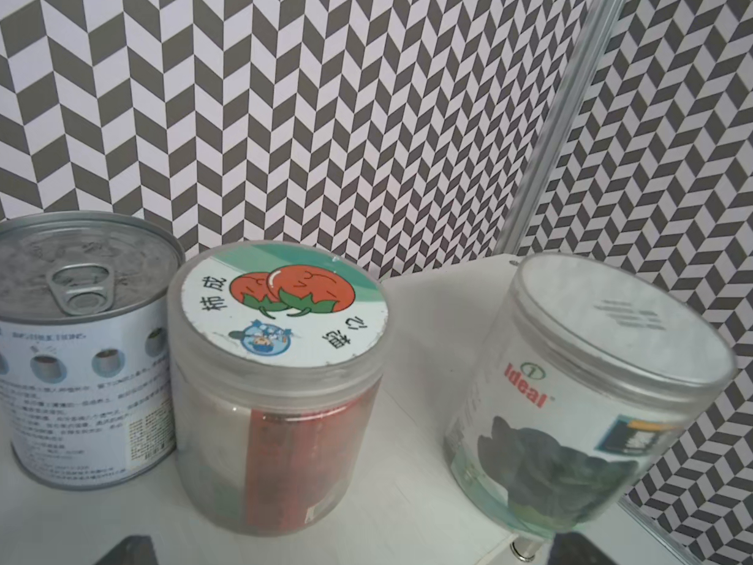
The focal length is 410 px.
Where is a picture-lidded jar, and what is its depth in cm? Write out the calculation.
Pixel: (279, 328)
Edges: (172, 388), (377, 388)
Apparent size = 377 - 172 = 205 px
Real size: about 7.5 cm
Distance = focal length * real size / apparent size = 410 * 7.5 / 205 = 15.0 cm
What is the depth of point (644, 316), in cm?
17.2
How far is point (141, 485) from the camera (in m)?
0.183
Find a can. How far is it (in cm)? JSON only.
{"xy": [58, 282], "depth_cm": 14.6}
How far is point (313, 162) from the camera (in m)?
0.480
